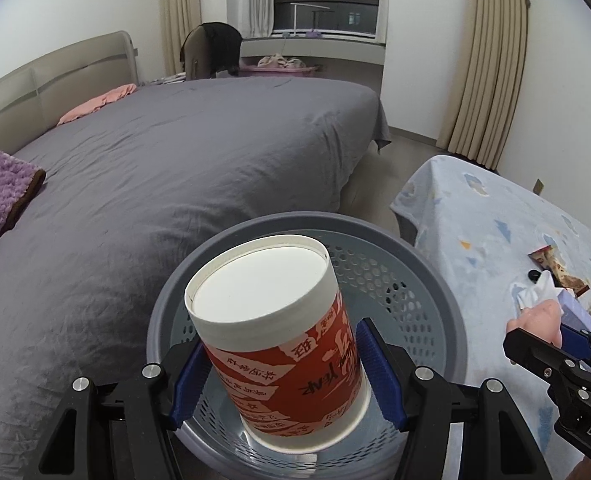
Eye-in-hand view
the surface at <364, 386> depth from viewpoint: 10.2 cm
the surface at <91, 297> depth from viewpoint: 19.3 cm
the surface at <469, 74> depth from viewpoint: 122.3 cm
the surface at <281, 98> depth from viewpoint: 71.5 cm
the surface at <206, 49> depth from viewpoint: 145.5 cm
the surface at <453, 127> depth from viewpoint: 155.2 cm
